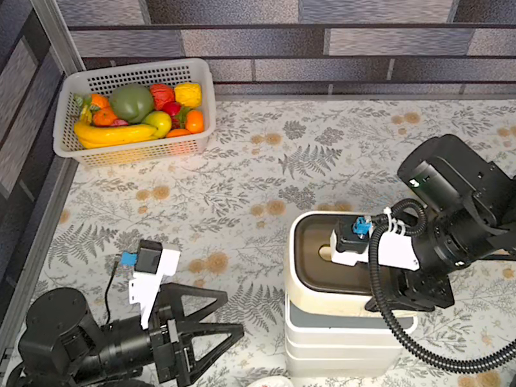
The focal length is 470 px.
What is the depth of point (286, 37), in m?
1.142
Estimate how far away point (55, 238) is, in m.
0.978
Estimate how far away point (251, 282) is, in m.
0.917
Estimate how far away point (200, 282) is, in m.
0.920
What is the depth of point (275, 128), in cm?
117.2
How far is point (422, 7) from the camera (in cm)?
107.7
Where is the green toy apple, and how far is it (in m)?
(161, 120), 1.068 m
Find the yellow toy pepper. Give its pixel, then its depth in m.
(188, 94), 1.166 m
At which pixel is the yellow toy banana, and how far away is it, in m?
(87, 135), 1.068 m
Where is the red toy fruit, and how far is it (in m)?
(162, 94), 1.152 m
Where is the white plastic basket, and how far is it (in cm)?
(131, 112), 108.9 cm
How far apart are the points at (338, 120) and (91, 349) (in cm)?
81.7
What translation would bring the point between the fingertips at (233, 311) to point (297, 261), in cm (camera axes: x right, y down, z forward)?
8.0, -6.6, -1.4
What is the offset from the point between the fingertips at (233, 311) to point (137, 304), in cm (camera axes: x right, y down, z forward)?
-10.8, -2.3, -4.1
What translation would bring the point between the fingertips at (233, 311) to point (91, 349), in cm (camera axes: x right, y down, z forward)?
-14.2, 0.9, -8.7
